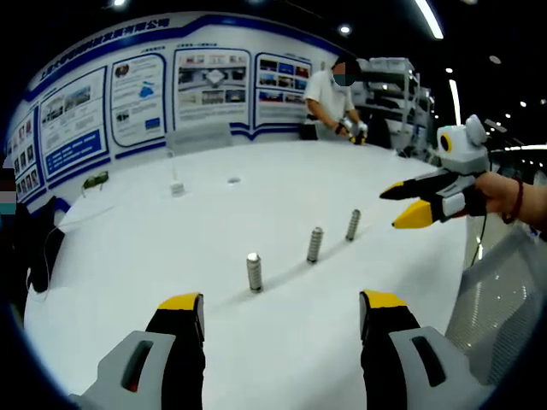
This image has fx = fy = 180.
* **pixel 366,184 distance from viewpoint:** 559 mm
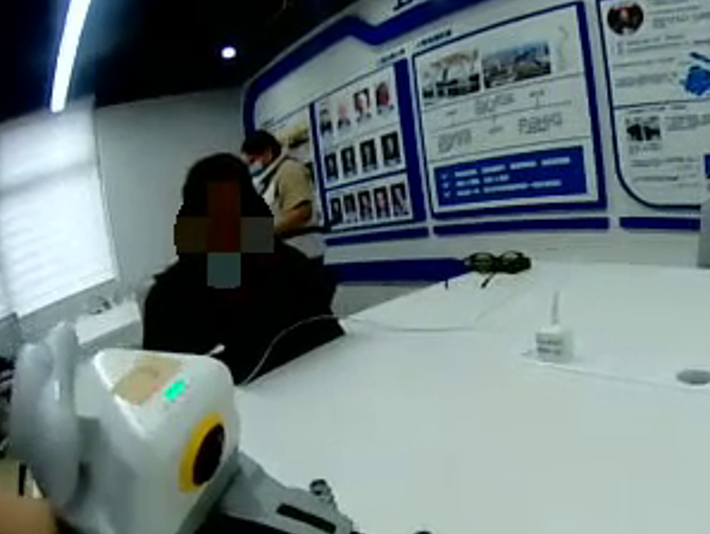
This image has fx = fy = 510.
* **pixel 406,34 distance from viewpoint:** 3028 mm
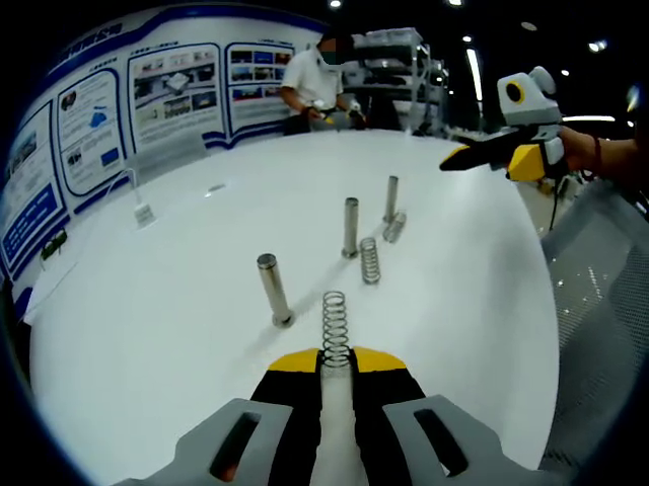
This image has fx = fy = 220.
* **pixel 219,385 distance from viewpoint:** 106 mm
